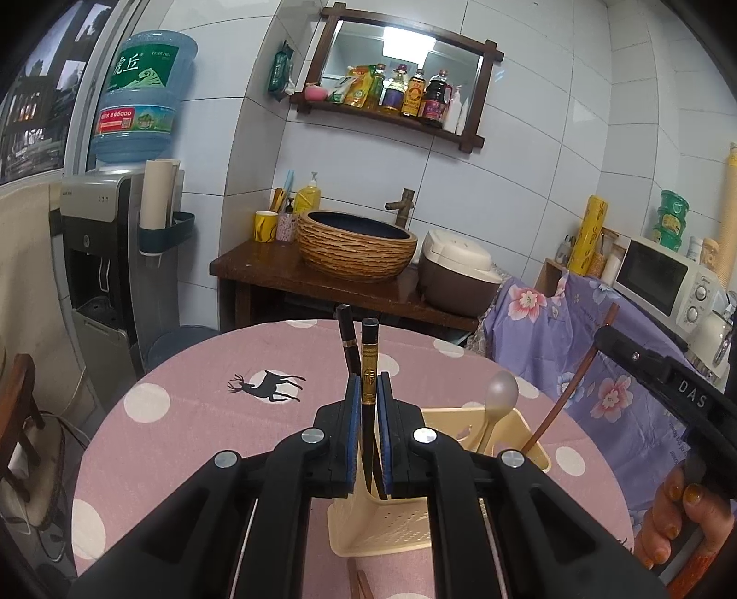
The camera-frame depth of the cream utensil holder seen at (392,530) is 15.4 cm.
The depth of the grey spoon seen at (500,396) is 19.9 cm.
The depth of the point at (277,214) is 98.1 cm.
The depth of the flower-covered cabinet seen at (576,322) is 87.9 cm.
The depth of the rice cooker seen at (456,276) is 69.3 cm.
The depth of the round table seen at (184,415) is 27.9 cm.
